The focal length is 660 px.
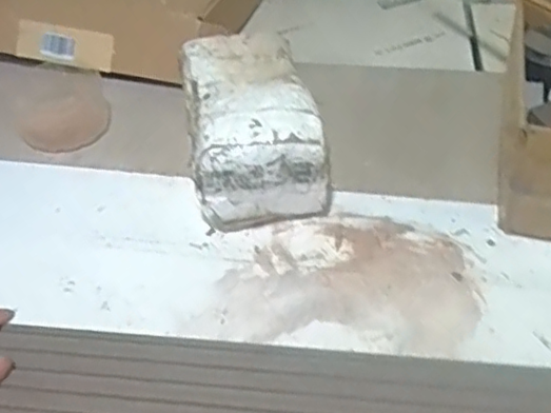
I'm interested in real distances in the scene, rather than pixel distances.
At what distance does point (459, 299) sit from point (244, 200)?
0.696ft

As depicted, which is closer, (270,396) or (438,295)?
(270,396)

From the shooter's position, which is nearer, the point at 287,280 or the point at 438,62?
the point at 287,280

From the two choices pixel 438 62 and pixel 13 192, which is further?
pixel 438 62

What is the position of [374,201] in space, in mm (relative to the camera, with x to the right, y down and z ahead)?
(102, -5, 684)

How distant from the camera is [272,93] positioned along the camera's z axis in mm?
635

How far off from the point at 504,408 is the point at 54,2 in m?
0.939

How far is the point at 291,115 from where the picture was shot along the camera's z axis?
60.5 cm

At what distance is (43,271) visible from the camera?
2.030 ft

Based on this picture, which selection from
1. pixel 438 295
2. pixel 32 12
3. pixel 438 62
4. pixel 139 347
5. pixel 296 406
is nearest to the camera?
pixel 296 406

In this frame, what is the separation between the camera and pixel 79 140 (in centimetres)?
78.6

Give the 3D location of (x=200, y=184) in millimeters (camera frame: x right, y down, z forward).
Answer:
(-69, -20, 605)

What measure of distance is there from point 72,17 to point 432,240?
0.749m

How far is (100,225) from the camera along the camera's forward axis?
0.663 meters

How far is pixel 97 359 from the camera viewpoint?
1.498 ft

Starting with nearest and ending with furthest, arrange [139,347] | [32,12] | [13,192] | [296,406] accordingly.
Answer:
[296,406] → [139,347] → [13,192] → [32,12]

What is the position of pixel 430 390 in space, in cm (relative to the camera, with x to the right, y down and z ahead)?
(10.0, 11.9, 42.8)

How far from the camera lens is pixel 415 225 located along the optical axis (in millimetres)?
651

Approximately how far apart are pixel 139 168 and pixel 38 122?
0.184m

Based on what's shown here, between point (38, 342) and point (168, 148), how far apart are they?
0.320 meters

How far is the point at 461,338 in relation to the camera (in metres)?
0.542

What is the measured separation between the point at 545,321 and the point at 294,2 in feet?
2.257

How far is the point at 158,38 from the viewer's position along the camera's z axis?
1.148 meters
